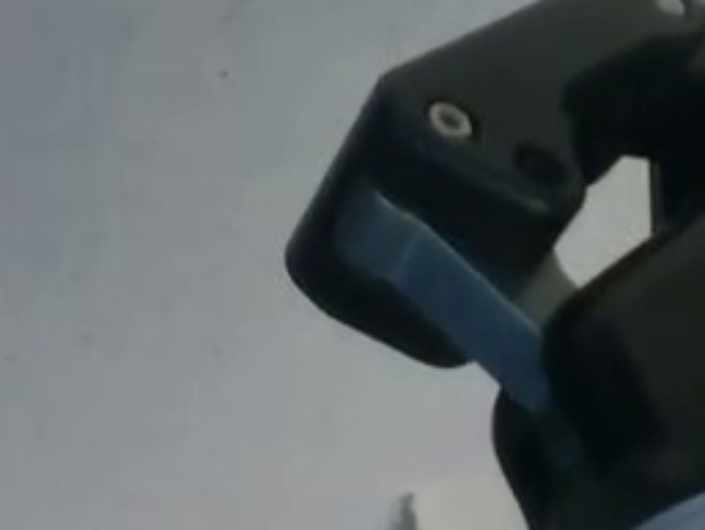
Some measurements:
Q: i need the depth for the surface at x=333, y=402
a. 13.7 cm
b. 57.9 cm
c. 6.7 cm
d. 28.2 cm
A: b
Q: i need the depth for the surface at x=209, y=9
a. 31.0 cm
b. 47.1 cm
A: b
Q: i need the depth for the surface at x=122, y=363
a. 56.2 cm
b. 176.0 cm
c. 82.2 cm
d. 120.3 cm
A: a
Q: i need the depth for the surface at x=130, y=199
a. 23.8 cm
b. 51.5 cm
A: b
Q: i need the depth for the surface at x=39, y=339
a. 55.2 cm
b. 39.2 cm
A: a
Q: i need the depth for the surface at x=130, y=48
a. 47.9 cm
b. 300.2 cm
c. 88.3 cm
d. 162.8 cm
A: a
